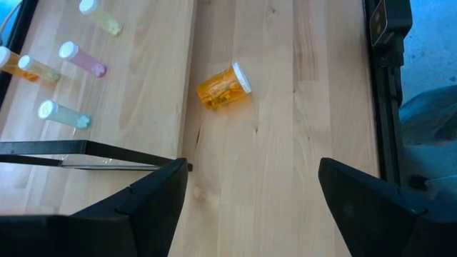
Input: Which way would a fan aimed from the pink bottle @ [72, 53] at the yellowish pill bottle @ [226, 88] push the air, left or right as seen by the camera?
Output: Right
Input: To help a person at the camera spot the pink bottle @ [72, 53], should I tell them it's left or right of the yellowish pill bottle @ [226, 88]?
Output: Left
